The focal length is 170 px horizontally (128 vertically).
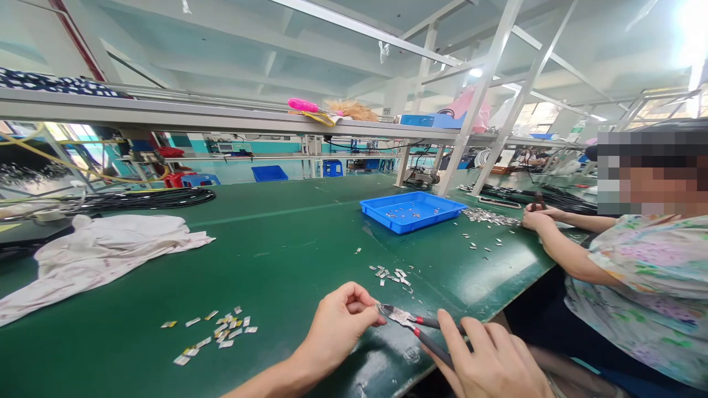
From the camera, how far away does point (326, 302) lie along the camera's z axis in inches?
8.87

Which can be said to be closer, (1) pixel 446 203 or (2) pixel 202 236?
(2) pixel 202 236

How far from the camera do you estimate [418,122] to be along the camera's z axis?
0.661 metres

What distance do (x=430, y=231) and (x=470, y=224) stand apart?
189 mm

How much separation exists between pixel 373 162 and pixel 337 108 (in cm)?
475.5

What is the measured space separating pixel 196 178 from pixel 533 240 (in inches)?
125.70

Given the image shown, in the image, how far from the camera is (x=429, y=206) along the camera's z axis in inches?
31.69

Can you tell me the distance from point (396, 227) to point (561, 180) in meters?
2.528

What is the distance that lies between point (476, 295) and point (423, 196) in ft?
1.972

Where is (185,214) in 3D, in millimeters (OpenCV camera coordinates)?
(-634, 82, 639)

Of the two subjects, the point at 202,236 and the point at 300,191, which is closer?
the point at 202,236

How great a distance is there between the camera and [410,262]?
0.431 m

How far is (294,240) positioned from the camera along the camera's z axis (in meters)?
0.508

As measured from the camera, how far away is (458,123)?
0.720 meters

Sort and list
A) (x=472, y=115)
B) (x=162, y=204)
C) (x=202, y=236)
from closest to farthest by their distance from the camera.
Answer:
(x=202, y=236) → (x=472, y=115) → (x=162, y=204)

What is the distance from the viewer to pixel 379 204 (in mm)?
724

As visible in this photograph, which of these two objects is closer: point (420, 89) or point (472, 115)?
point (472, 115)

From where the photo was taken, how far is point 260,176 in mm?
2891

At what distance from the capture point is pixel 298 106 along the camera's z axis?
28.7 centimetres

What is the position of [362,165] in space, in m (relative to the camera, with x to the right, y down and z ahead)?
(0.216, -1.303, 5.151)

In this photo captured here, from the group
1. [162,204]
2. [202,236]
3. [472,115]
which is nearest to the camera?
[202,236]

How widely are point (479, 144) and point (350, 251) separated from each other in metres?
1.028

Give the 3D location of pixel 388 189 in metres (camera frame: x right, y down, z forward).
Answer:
(0.227, -0.083, 1.156)
